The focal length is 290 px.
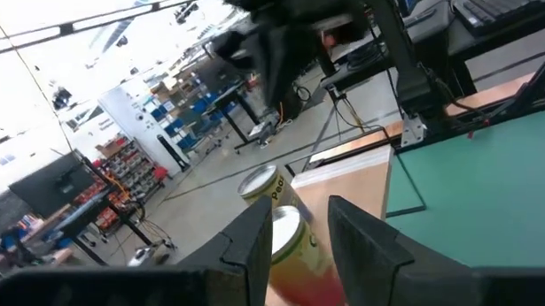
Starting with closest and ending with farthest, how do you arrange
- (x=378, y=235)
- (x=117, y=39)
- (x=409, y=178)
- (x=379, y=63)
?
(x=378, y=235), (x=409, y=178), (x=379, y=63), (x=117, y=39)

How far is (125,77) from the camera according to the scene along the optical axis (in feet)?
17.201

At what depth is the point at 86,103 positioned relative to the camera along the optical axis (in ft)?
15.455

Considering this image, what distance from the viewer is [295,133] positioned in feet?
13.314

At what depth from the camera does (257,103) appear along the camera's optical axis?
5.192m

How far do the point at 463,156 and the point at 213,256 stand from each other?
0.624m

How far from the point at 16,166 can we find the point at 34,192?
1.527 meters

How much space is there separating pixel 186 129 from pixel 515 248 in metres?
5.900

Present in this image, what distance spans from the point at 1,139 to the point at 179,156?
2.691 meters

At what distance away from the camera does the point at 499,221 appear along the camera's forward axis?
40.5 cm

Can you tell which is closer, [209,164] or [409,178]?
[409,178]

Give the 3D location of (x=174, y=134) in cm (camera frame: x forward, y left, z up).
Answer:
(581.4, 198.5, 36.5)

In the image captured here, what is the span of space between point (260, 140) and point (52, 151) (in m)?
2.993

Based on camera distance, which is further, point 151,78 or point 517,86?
point 151,78

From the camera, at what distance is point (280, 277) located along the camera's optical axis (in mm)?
248

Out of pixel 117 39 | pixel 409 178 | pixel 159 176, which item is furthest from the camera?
pixel 159 176

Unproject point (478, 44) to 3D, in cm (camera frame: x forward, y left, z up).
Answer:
(82.8, -59.9, 31.6)

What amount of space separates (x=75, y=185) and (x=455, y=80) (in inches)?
131.03

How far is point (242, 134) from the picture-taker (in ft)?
15.944

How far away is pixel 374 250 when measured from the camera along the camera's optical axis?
0.215 ft

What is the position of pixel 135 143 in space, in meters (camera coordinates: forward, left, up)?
(5.461, 2.611, 0.176)

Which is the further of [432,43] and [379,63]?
[379,63]

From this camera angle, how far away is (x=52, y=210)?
273.8cm
